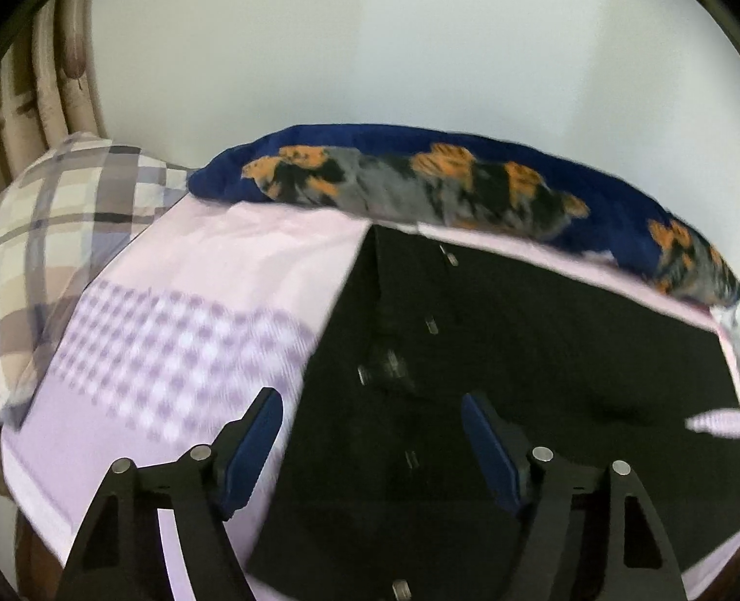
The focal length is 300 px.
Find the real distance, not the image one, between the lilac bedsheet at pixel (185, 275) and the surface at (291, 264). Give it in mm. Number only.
120
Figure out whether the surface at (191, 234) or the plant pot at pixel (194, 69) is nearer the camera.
no plant pot in this image
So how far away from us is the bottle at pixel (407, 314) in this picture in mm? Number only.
not in the image
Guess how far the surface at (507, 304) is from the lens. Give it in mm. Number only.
275
